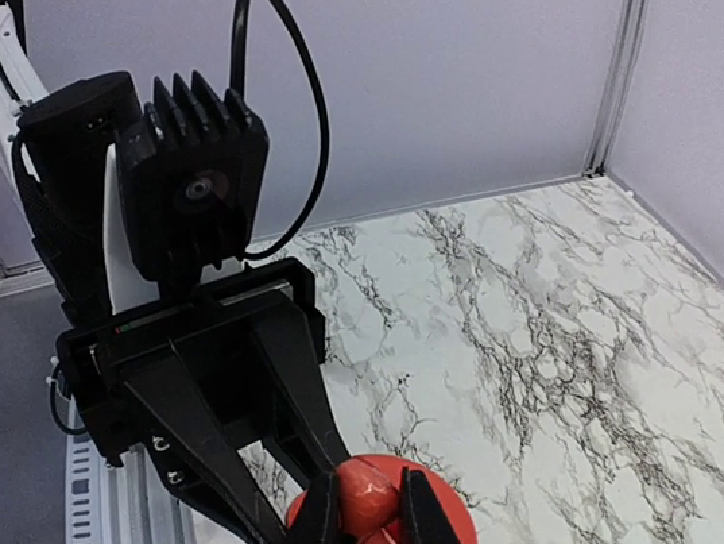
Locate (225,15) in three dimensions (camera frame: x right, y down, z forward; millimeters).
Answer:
(-153, -284, 449)

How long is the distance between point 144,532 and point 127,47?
1.605 ft

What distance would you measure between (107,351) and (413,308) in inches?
15.96

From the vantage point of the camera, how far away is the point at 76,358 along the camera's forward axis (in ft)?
0.440

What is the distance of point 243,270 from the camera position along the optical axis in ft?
0.581

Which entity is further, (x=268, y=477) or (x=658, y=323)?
(x=658, y=323)

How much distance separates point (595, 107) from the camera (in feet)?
2.319

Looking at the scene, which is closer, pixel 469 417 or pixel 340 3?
pixel 469 417

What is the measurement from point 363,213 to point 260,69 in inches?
10.84

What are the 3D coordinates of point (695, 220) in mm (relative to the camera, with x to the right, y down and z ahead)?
(516, -75, 591)

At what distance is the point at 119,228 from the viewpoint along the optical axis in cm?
12.6

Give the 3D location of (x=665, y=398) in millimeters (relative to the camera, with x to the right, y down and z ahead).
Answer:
(320, 137, 409)

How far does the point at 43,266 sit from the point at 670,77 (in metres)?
0.976

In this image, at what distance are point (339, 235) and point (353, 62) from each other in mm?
223

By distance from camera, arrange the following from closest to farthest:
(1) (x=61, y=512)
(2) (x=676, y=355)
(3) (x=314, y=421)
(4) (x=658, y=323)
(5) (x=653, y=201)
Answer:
(3) (x=314, y=421)
(1) (x=61, y=512)
(2) (x=676, y=355)
(4) (x=658, y=323)
(5) (x=653, y=201)

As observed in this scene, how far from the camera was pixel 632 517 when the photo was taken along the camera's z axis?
32.4cm

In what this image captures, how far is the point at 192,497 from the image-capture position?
14.2cm

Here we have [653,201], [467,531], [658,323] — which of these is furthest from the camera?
[653,201]

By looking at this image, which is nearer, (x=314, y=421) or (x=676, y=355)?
(x=314, y=421)

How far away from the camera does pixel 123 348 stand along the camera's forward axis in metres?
0.132

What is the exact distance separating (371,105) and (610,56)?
0.433 metres

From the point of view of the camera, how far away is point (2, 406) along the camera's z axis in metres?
0.400

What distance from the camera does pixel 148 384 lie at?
12.5 cm
